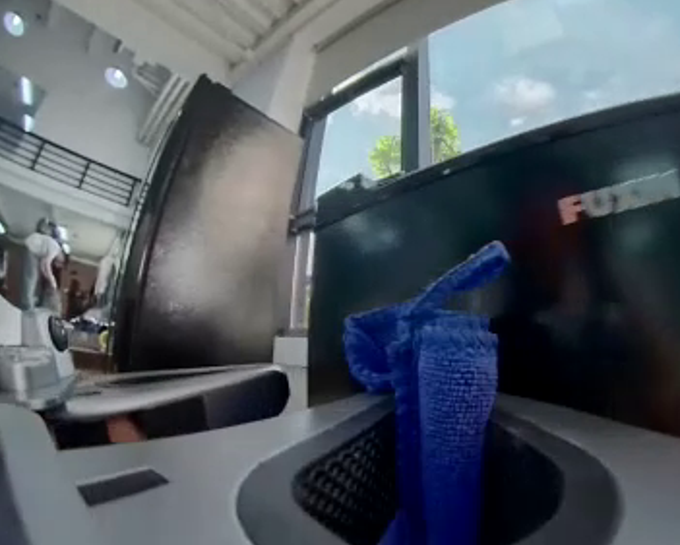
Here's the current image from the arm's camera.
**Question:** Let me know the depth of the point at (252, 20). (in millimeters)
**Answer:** around 2223 millimeters

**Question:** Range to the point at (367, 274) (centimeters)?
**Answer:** around 18.0 centimeters

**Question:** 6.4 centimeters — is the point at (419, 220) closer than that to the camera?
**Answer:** no

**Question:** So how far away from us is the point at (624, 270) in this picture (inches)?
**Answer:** around 3.0 inches

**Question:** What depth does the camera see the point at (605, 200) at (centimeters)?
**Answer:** around 8.4 centimeters

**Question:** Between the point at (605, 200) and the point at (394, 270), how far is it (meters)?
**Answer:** around 0.114 meters

